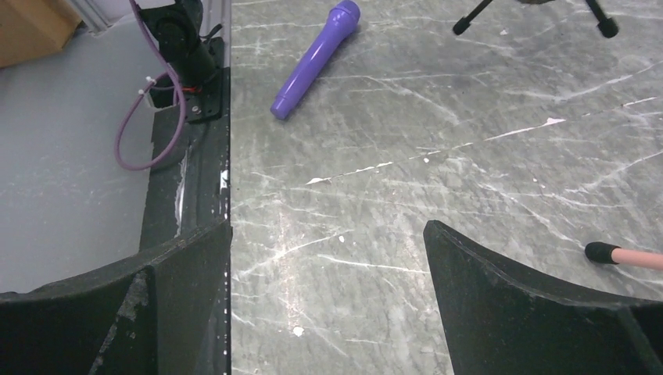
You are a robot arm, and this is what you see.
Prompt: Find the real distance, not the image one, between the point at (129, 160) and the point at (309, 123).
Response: 28.1 cm

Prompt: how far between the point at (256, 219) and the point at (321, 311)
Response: 14.1 cm

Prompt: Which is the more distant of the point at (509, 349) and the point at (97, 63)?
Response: the point at (97, 63)

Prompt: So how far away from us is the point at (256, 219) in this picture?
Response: 42.1 cm

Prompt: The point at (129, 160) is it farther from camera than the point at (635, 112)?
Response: yes

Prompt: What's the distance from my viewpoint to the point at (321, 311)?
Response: 35.0 cm

